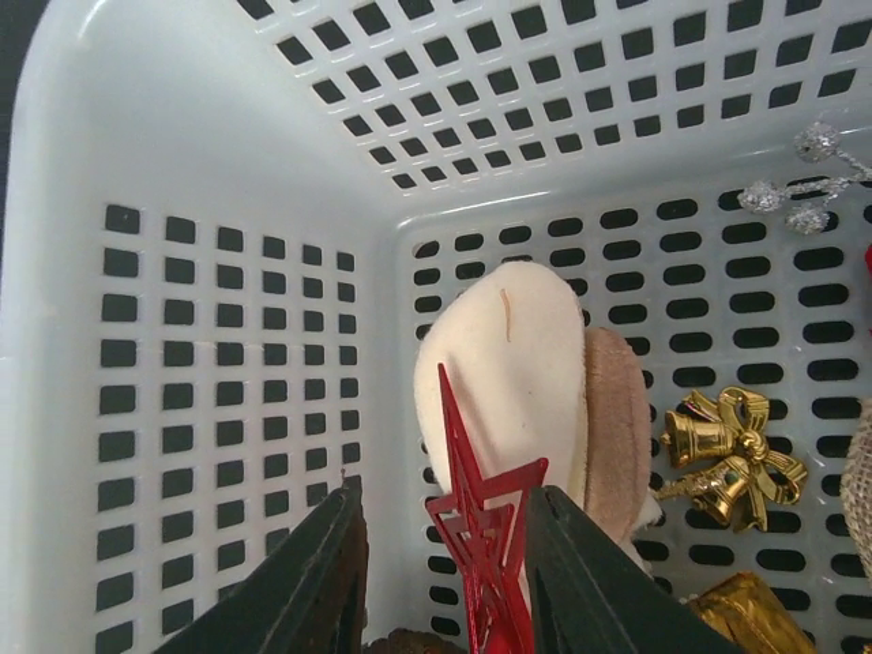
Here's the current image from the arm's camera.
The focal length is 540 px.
Input: I need the red star ornament at [491, 559] at the basket at [177, 206]. Do I move it left or right in the picture?
A) left
B) right
Output: A)
Input: If the basket at [177, 206] were picked up and set down at the cream felt ornament at [512, 354], which way would it have moved across the image: left or right?
A) right
B) left
Output: A)
Input: Would a 8 centimetres advance along the gripper axis move the fingertips beyond the level of the basket at [177, 206]?
A) Yes
B) No
Output: A)
Input: Determine whether the cream felt ornament at [512, 354] is down or up from the red star ornament at [491, 559] in the image.
A) up
B) down
Output: A)
Input: For the cream felt ornament at [512, 354] to reach the basket at [177, 206], which vertical direction in the image does it need to move?
A) down
B) up
Output: B)
